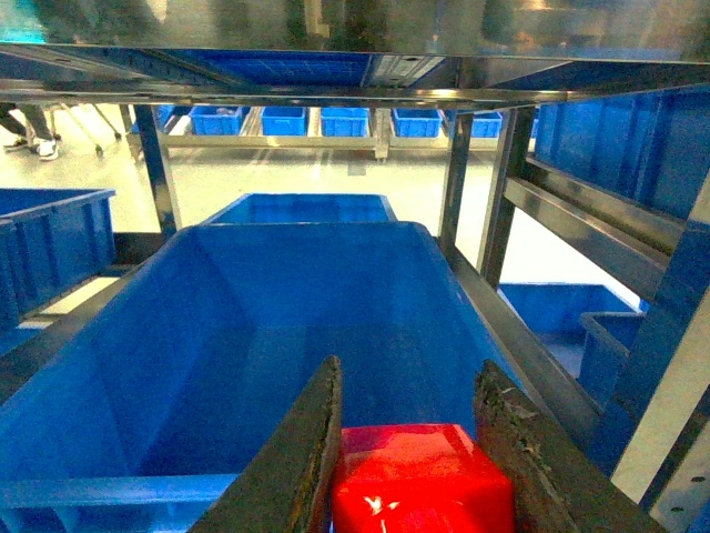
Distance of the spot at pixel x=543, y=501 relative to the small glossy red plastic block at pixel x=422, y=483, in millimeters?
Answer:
Approximately 19 mm.
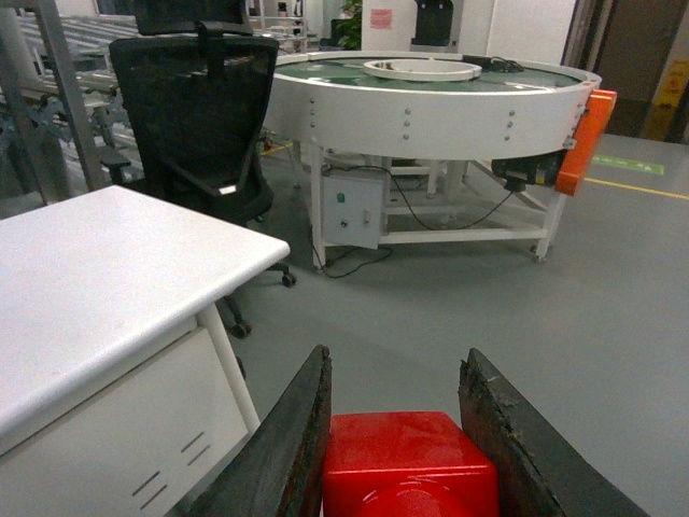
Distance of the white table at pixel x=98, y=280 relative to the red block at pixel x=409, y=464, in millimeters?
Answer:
Approximately 655 mm.
